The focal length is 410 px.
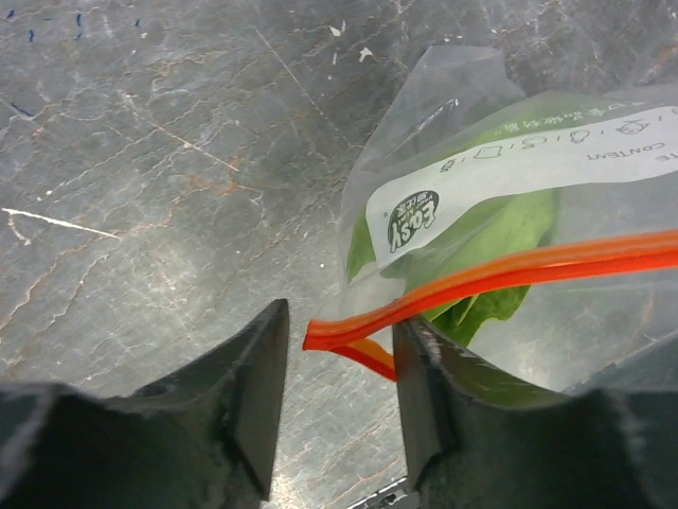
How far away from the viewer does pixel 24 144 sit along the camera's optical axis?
0.25 m

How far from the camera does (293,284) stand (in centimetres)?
31.2

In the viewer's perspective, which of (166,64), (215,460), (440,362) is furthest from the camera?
(166,64)

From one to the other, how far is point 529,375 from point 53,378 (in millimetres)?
394

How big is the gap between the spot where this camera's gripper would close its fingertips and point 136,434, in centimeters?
10.7

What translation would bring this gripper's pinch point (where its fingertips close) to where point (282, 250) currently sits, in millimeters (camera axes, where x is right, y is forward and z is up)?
(-44, 155, 21)

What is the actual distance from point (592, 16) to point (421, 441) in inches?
15.19

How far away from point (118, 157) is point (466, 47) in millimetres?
260

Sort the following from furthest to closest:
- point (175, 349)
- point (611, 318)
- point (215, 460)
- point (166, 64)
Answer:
point (611, 318), point (175, 349), point (166, 64), point (215, 460)

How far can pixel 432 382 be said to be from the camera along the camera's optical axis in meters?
0.08

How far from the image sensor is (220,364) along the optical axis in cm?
8.8

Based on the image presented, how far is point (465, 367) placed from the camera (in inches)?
3.36

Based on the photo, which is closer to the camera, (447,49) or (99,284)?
(99,284)

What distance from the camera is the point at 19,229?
0.844ft

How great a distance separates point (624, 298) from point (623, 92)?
0.636ft

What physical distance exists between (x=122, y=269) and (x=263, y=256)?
95 mm

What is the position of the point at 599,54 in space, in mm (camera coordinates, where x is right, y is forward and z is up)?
(212, 341, 166)

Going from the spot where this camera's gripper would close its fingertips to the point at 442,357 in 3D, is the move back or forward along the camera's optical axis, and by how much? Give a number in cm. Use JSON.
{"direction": "back", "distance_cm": 5.8}

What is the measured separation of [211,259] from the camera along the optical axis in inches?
11.51

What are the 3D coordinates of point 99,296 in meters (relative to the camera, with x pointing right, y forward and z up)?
(-0.167, 0.277, -0.029)

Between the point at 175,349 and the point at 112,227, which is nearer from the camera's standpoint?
the point at 112,227

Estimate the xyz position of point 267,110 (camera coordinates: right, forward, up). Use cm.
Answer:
(-5.3, 28.2, 9.8)

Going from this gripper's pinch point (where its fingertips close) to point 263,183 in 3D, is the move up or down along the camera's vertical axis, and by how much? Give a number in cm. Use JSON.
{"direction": "up", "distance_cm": 6.8}

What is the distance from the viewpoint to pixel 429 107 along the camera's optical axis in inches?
12.30

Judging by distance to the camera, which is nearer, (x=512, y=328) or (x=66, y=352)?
(x=66, y=352)

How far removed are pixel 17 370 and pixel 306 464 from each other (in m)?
0.23

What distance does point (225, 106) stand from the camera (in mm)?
274
